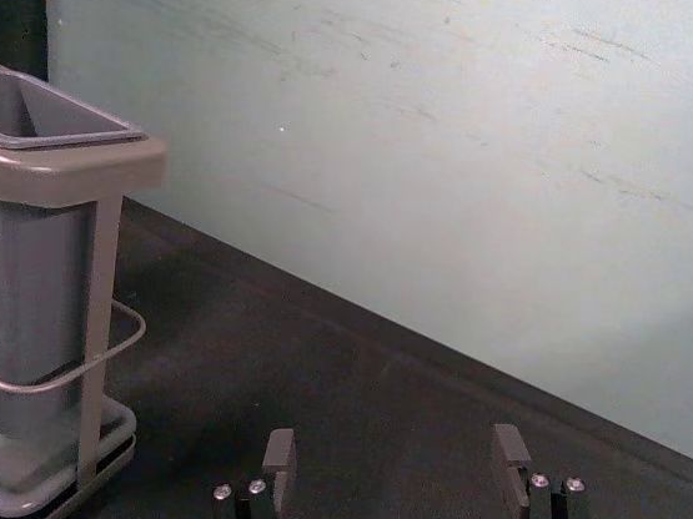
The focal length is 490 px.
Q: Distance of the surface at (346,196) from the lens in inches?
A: 29.0
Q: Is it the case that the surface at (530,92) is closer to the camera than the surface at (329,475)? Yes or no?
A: No
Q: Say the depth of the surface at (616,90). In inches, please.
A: 22.5
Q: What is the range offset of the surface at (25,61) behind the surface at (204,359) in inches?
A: 16.4
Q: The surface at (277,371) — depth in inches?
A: 15.1
